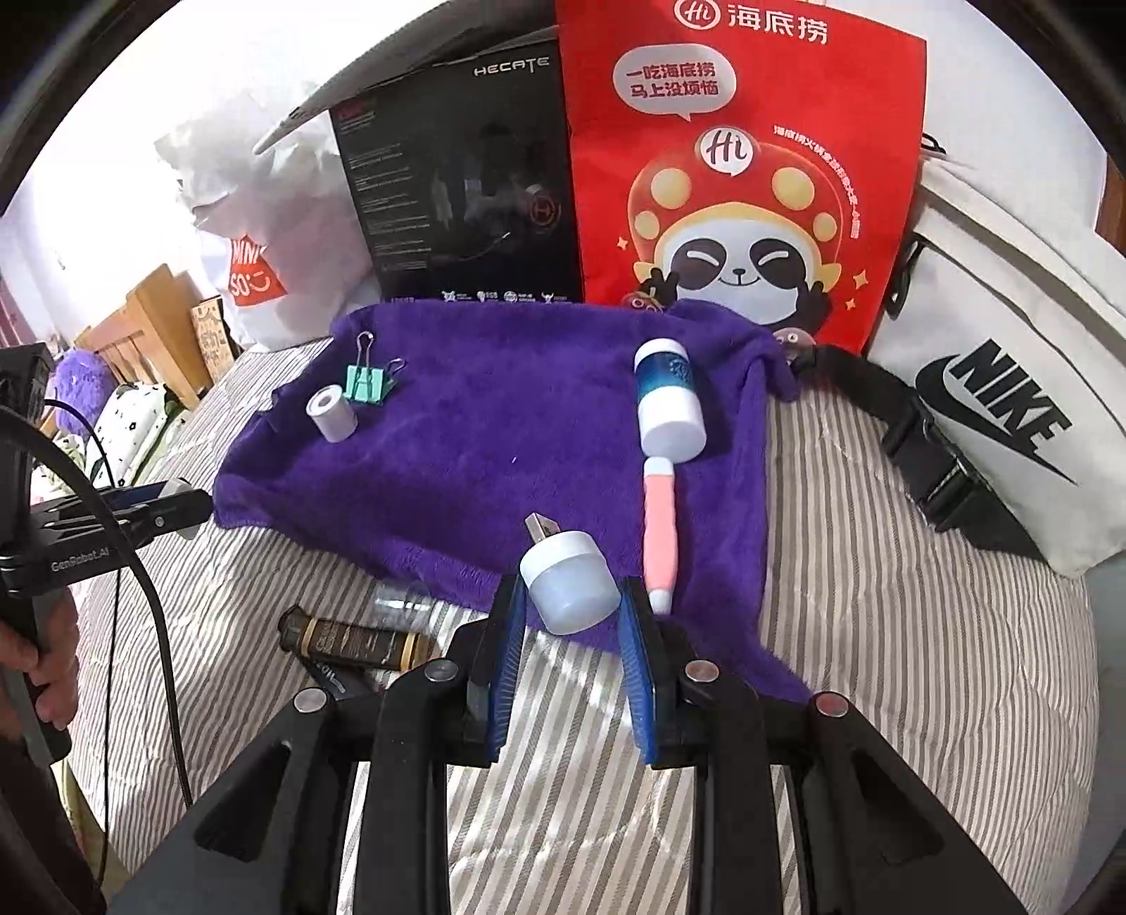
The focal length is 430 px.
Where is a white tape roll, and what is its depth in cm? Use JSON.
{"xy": [326, 414], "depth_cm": 26.4}
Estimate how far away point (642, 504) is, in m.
0.229
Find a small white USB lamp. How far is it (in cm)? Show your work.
Location: (569, 576)
Opposite edges: (526, 587), (602, 553)
Apparent span = √((602 − 526)² + (587 − 553)²) = 83 px
Actual span ≈ 2.2 cm
Distance = focal length × actual span ÷ apparent span = 430 × 2.2 ÷ 83 = 11.4 cm
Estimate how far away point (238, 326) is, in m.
0.368
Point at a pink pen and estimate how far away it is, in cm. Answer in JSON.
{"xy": [661, 532], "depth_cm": 20.5}
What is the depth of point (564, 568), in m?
0.112
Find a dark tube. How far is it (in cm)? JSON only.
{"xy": [351, 641], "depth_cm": 18.2}
